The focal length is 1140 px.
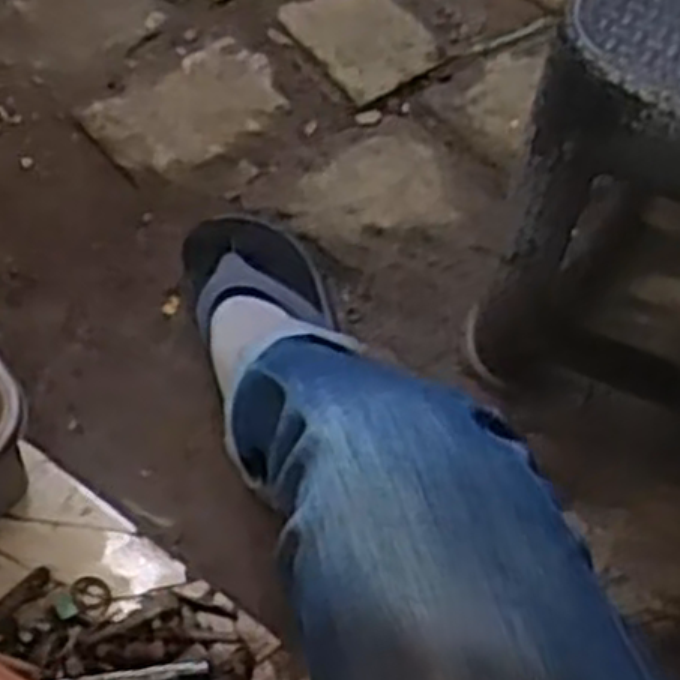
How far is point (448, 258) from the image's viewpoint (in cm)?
92.1

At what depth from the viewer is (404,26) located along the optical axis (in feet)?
3.386

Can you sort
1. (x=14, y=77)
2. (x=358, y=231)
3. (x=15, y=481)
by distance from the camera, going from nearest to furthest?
(x=15, y=481) < (x=358, y=231) < (x=14, y=77)

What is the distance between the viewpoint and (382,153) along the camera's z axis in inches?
38.18

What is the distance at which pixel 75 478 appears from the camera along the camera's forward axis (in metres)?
0.833

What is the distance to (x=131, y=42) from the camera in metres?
1.062

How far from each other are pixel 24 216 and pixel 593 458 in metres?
0.513

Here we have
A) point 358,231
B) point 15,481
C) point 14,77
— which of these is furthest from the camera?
point 14,77

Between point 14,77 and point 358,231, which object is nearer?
point 358,231

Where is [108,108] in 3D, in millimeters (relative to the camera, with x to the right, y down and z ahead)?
(-198, -193, 1010)

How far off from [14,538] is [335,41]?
1.659 feet

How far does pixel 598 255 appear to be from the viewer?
0.924 m

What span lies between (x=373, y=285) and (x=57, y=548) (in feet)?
1.038

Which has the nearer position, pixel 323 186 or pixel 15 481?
pixel 15 481

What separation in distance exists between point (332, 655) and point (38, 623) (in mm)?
447

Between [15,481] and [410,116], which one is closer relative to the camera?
[15,481]

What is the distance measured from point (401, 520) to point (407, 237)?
58.0cm

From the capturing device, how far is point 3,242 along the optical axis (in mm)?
965

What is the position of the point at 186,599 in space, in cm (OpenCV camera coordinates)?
(-10.7, 18.2, 77.8)

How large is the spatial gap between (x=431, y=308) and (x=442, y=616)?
550 mm

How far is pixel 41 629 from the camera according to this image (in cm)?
75.8

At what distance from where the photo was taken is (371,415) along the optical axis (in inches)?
15.68

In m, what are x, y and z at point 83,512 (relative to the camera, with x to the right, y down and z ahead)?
(-0.188, 0.127, 0.821)
